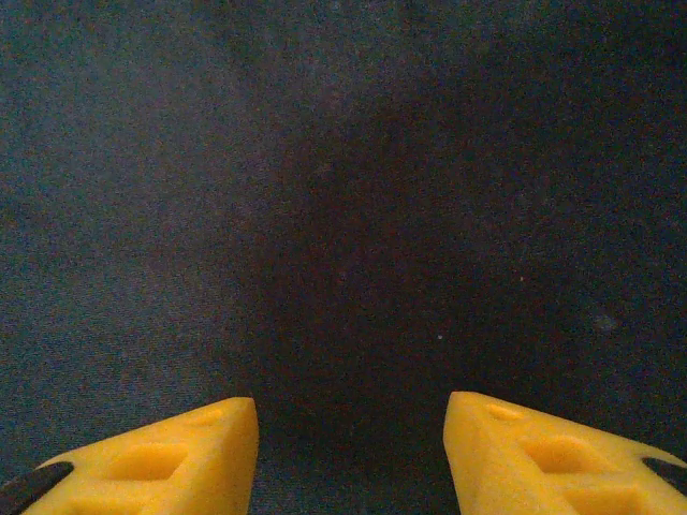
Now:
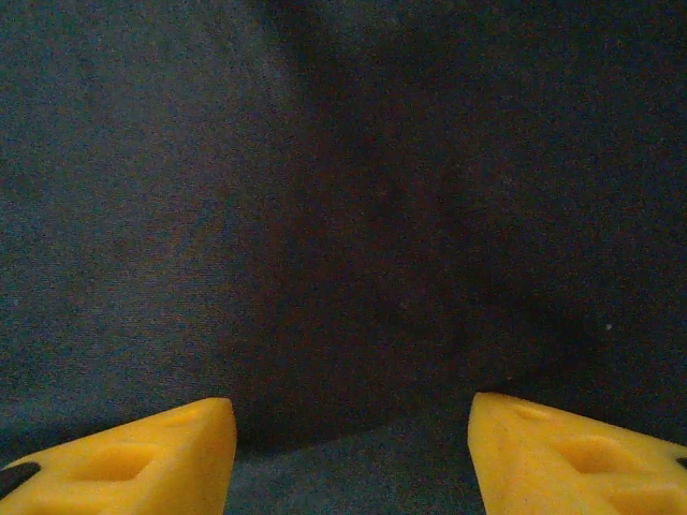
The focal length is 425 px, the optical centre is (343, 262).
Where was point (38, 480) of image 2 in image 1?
on the gripper
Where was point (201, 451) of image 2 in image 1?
on the gripper
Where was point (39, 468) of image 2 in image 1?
on the gripper
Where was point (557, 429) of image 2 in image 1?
on the gripper
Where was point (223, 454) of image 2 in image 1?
on the gripper
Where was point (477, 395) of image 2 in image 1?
on the gripper
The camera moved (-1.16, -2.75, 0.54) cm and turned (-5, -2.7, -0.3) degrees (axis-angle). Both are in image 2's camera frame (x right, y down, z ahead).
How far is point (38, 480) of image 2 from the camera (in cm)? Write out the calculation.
Same point in image 1: it moves with the camera, so can't triangulate
Depth: about 6.0 cm
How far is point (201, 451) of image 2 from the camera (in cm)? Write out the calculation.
Same point in image 1: it moves with the camera, so can't triangulate
Depth: about 7.4 cm
